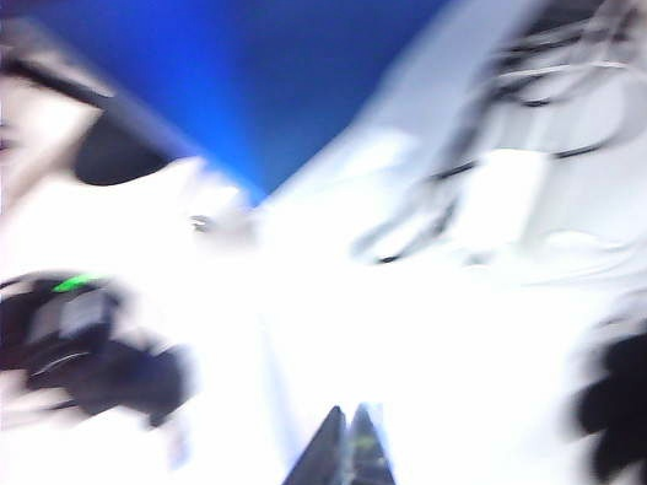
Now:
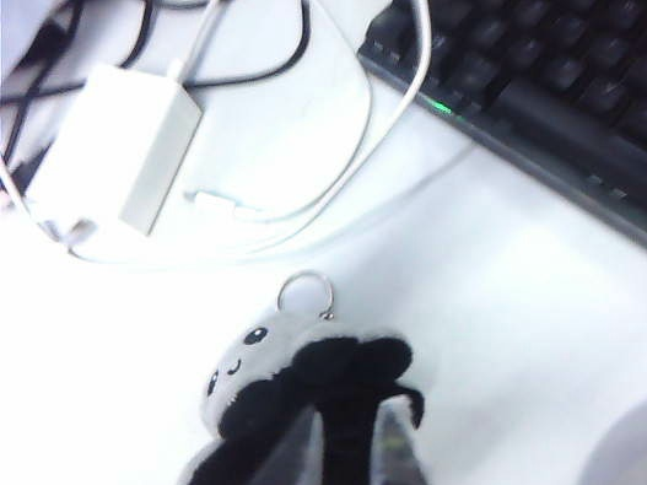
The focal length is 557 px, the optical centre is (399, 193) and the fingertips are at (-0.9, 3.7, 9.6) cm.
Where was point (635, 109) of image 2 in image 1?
out of view
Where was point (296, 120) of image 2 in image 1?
[636, 175]
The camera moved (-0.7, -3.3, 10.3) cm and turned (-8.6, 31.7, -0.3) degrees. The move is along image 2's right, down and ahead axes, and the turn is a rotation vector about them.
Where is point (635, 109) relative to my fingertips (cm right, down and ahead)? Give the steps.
Match in image 1: out of view, so can't triangulate
Depth ~ 22.5 cm
Right of the camera = (x - centre x) * depth / focal length = (635 - 399) * 22.5 / 557 = 9.5 cm
Down from the camera = (y - centre y) * depth / focal length = (109 - 193) * 22.5 / 557 = -3.4 cm
From the fingertips = (right, down, depth) - fingertips = (9.5, -3.4, 22.5) - (-0.9, 3.7, 9.6) = (10.4, -7.1, 12.9) cm
Between the fingers? no
